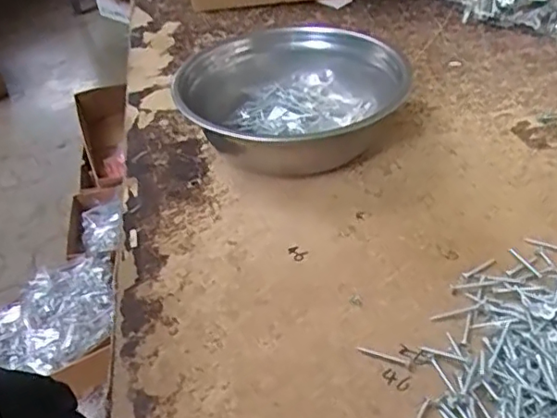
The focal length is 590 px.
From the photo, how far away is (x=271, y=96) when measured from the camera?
1.934ft

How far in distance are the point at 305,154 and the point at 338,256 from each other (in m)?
0.10

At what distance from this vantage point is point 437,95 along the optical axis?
0.60 metres

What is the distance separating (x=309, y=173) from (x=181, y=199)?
11.1 cm

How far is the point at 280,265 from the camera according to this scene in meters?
0.43

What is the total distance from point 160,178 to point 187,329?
173 millimetres

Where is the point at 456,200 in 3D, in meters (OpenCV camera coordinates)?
(0.143, -0.007, 0.473)

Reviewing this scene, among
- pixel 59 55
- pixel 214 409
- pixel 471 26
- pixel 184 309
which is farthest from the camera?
pixel 59 55

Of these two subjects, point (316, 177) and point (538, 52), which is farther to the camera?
point (538, 52)

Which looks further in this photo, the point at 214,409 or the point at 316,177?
the point at 316,177

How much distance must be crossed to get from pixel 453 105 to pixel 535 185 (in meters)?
0.14

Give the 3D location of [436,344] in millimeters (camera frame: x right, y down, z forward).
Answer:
(101, 86, 375)

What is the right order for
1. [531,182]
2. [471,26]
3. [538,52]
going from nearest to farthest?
[531,182], [538,52], [471,26]

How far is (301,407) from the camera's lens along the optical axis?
1.131ft

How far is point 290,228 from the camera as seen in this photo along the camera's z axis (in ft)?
1.50

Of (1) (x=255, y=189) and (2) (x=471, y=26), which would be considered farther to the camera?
(2) (x=471, y=26)

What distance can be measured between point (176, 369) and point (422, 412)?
5.93 inches

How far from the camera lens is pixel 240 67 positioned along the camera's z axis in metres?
0.59

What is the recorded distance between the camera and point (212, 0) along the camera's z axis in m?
0.82

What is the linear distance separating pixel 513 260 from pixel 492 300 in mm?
46

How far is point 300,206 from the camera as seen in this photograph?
47.7 cm

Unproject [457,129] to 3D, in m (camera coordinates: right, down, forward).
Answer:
(0.170, -0.075, 0.557)

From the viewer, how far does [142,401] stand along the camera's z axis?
0.35 m
